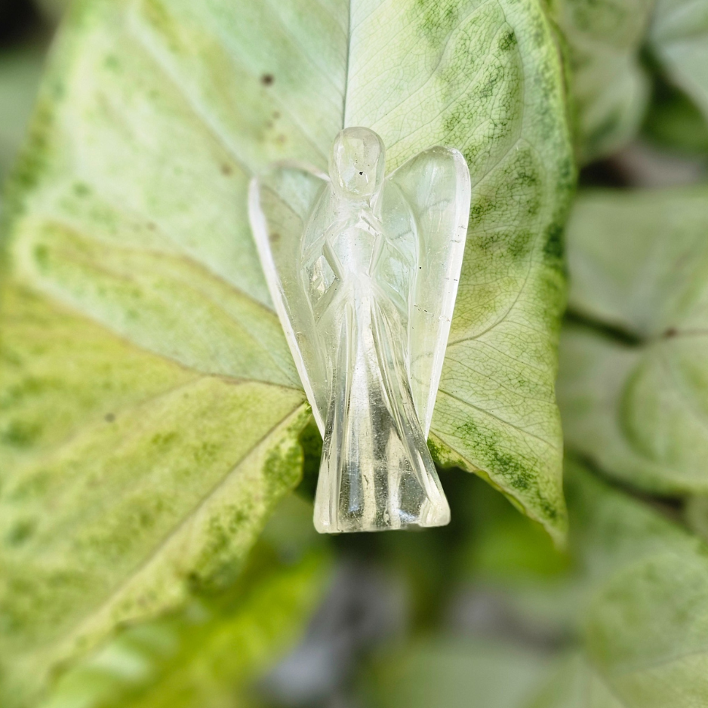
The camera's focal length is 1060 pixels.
From one end to the other, the angel wing at x=434, y=258 is roughly 3.5cm.
The segment joining the angel wing at x=434, y=258 and the clear quartz angel figurine at x=367, y=318 has a length of 1.1cm.
